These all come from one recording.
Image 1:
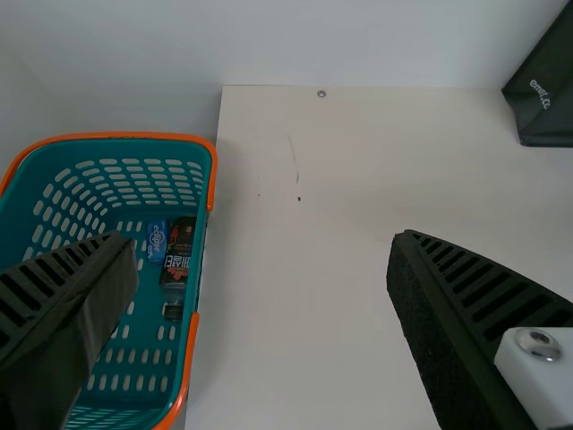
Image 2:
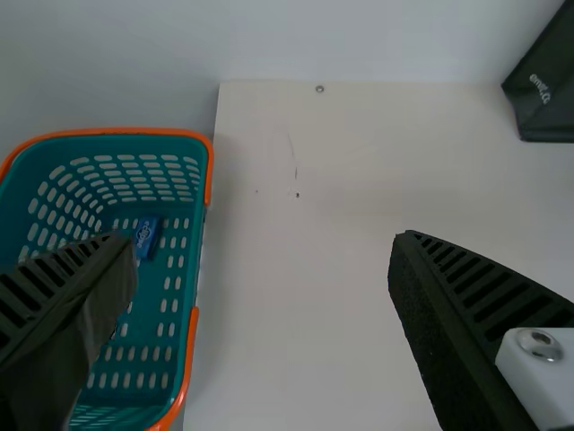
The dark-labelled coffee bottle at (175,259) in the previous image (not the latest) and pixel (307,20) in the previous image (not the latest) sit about four hundred two millimetres from each other.
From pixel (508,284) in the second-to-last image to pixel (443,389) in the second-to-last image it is twenty-nine millimetres.
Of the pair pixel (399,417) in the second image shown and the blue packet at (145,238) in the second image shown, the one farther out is the blue packet at (145,238) in the second image shown.
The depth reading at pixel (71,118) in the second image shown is six hundred sixty-nine millimetres.
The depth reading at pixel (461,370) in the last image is sixty-nine millimetres.
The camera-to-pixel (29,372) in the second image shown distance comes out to sixty-five millimetres.
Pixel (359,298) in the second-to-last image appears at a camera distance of four hundred thirty-nine millimetres.
